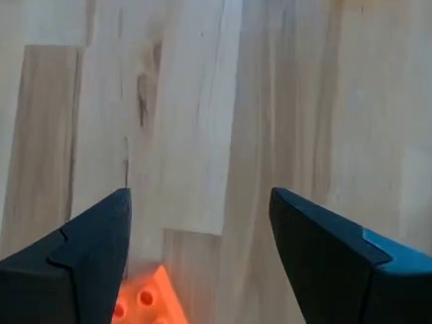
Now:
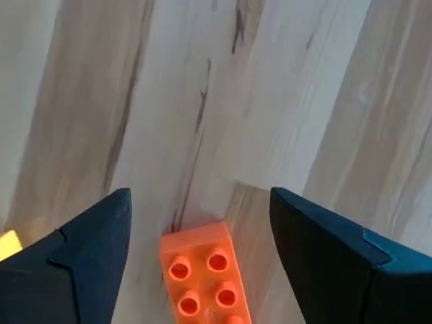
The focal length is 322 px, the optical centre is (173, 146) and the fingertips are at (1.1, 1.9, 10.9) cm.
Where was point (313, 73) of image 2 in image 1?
[207, 128]
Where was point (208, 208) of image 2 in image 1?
[147, 256]
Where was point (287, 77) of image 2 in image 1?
[187, 136]
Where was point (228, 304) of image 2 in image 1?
out of view
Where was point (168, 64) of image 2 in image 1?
[96, 145]
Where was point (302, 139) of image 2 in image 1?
[211, 184]
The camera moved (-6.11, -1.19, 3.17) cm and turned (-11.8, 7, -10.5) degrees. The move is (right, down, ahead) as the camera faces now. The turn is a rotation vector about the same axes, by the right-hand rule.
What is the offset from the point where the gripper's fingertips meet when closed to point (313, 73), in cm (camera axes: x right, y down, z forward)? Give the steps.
In image 1: (207, 128)
Lens distortion: small
Without the rotation = (207, 128) rotated by (11.8, -7, 10.5) degrees = (177, 63)
Shift in x = 177 − 313 = -136 px
Pixels from centre = 177 − 173 = 4 px
Depth = (focal length × move right − pixels from centre × move ahead) ÷ shift = (322 × (-6.11) − 4 × 3.17) ÷ (-136) = (-1967.42 − 12.68) ÷ (-136) = -1980.1 ÷ (-136) = 14.6 cm
Right of the camera = (x − centre x) × depth ÷ focal length = (313 − 173) × 14.6 ÷ 322 = 6.3 cm
Down from the camera = (y − centre y) × depth ÷ focal length = (73 − 146) × 14.6 ÷ 322 = -3.3 cm
Offset = (right, down, depth) − fingertips = (6.3, -3.3, 14.6) − (1.1, 1.9, 10.9) = (5.2, -5.2, 3.7) cm
Would the fingertips close on that exact spot? no
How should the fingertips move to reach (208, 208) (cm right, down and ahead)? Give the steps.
In image 1: (147, 256)
Lens distortion: small
Without the rotation = (147, 256) rotated by (11.8, -7, 10.5) degrees = (96, 178)
Shift in x = 96 − 208 = -112 px
Pixels from centre = 96 − 173 = -77 px
Depth = (focal length × move right − pixels from centre × move ahead) ÷ shift = (322 × (-6.11) − (-77) × 3.17) ÷ (-112) = (-1967.42 − (-244.09)) ÷ (-112) = -1723.33 ÷ (-112) = 15.4 cm
Right of the camera = (x − centre x) × depth ÷ focal length = (208 − 173) × 15.4 ÷ 322 = 1.7 cm
Down from the camera = (y − centre y) × depth ÷ focal length = (208 − 146) × 15.4 ÷ 322 = 3.0 cm
Offset = (right, down, depth) − fingertips = (1.7, 3.0, 15.4) − (1.1, 1.9, 10.9) = (0.6, 1.1, 4.5) cm
Would the fingertips close on that exact spot? no
